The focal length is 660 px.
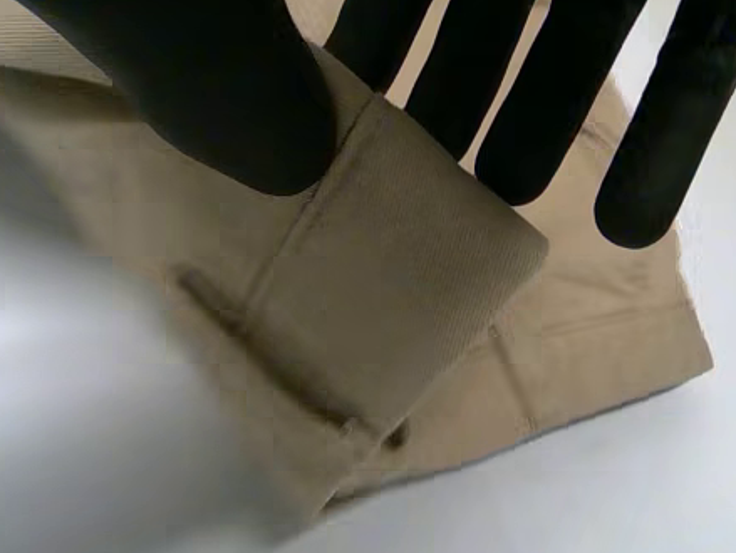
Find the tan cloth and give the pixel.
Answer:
[384,297]

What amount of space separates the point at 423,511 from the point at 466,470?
26 millimetres

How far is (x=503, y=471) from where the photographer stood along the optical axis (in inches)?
10.51

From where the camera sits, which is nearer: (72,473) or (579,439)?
(72,473)

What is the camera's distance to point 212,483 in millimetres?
217

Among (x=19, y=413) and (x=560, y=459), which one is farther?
(x=560, y=459)

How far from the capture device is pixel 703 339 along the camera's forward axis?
0.366 m

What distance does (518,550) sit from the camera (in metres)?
0.257

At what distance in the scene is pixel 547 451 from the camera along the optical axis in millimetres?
282

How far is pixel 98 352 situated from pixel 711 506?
285 mm

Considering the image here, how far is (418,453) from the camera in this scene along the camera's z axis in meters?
0.250

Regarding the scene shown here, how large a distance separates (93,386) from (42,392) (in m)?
0.013

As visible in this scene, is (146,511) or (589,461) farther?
(589,461)

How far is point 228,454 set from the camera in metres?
0.222

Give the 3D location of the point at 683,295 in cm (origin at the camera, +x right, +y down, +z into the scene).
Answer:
(18.2, 1.2, 36.9)

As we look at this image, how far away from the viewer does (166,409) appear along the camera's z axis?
0.219 metres

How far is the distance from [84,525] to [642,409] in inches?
9.84

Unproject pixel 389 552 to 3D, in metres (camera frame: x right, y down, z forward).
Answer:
(0.008, 0.094, 0.234)
